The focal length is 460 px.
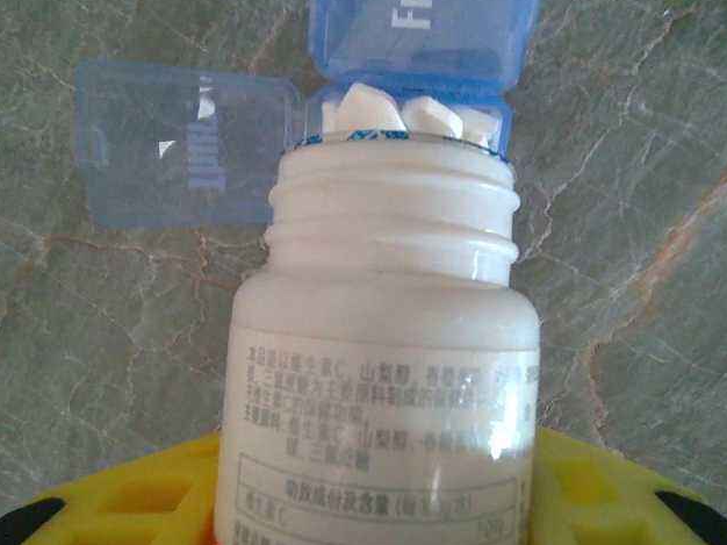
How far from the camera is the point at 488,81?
0.280 feet

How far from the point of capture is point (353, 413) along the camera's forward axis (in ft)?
0.16

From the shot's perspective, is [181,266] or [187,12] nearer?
[187,12]

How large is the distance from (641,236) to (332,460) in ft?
0.32

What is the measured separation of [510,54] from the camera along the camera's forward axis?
3.26 inches

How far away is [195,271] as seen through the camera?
0.13m

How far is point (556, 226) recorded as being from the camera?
0.11 meters

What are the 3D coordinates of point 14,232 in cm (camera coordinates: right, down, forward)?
(-10.5, -1.2, 13.6)

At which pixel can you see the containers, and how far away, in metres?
[412, 37], 0.083 metres

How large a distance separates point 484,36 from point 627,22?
3.8 cm

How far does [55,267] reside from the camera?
0.453 ft

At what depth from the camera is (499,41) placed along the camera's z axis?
0.08 meters

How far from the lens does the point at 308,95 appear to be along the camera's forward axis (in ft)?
0.36

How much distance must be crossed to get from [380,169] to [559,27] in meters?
0.07

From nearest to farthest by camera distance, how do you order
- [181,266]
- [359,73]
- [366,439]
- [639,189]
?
[366,439], [359,73], [639,189], [181,266]

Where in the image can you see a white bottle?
(384, 339)

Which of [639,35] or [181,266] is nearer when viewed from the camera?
[639,35]

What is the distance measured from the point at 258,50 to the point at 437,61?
4.8 centimetres

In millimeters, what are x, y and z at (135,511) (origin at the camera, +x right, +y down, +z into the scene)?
(-33, 35, 66)
